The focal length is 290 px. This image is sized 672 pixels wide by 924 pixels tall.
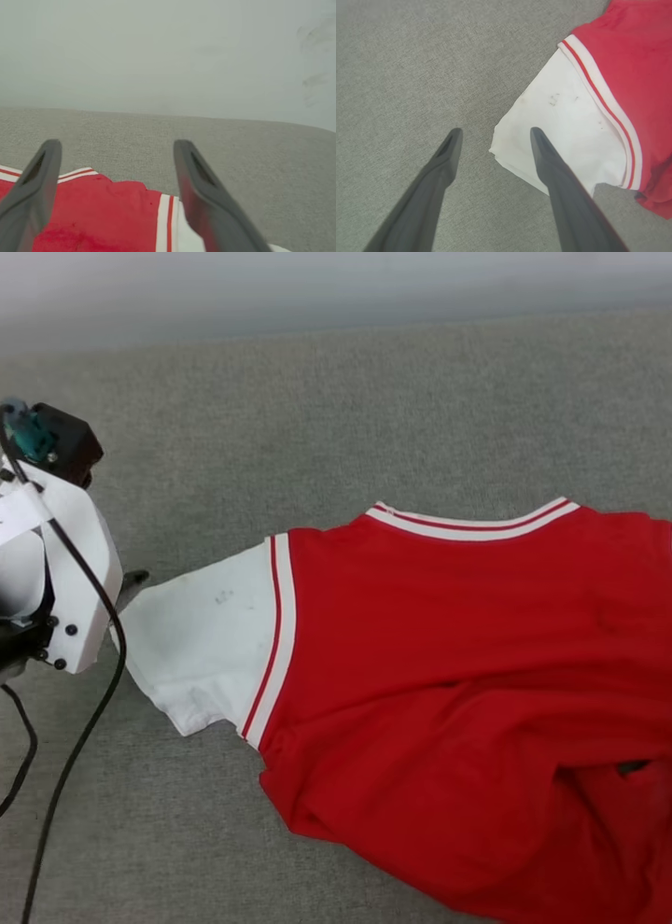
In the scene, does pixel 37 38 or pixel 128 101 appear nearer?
pixel 37 38

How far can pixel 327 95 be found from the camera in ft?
2.07

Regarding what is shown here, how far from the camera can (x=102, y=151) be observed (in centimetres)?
33.6

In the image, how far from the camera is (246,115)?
0.64m

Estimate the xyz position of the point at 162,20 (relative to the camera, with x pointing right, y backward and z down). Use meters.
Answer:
(-0.011, -0.538, -0.197)

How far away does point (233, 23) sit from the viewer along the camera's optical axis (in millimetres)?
551

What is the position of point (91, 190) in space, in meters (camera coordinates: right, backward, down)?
(-0.072, -0.259, 0.061)

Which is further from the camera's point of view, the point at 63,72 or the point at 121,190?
the point at 63,72

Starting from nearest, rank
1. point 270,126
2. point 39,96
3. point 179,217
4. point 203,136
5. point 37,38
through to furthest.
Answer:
point 179,217 → point 203,136 → point 270,126 → point 37,38 → point 39,96

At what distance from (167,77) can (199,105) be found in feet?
0.31

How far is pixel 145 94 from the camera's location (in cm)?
60.5

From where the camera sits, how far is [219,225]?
0.254ft

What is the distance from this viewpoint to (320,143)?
1.435 ft

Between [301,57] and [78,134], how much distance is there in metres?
0.45

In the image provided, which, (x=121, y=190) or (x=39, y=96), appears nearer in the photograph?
(x=121, y=190)

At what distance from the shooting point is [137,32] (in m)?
0.54

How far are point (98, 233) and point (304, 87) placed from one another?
54.1 centimetres

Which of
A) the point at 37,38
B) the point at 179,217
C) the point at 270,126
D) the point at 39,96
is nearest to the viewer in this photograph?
the point at 179,217

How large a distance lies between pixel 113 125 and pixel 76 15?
25.7 centimetres

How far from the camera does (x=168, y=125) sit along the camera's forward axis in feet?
1.39

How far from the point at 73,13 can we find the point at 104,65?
0.12m

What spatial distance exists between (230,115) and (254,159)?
281 millimetres

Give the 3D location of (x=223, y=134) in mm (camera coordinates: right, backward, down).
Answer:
(76, -419, 11)
